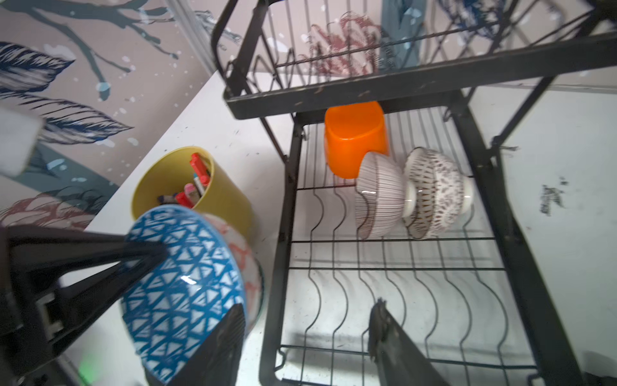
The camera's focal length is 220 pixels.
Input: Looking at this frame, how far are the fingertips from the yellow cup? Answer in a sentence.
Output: From the fingertips, the distance to the yellow cup comes to 22.0 centimeters.
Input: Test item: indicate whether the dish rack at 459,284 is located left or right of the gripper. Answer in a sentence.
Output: With the gripper as reference, the dish rack at 459,284 sits to the right.
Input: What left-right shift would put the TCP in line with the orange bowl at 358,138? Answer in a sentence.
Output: The side offset from the fingertips to the orange bowl works out to 7.7 centimeters right.
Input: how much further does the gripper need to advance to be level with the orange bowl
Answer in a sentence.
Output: The along-axis distance from the fingertips to the orange bowl works out to 24.5 centimeters.
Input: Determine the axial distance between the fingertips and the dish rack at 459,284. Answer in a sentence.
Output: To be level with the dish rack at 459,284, the gripper must still advance 13.4 centimeters.
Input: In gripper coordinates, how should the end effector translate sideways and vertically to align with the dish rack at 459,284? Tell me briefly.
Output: Shift 19.8 centimeters right and 13.9 centimeters down.
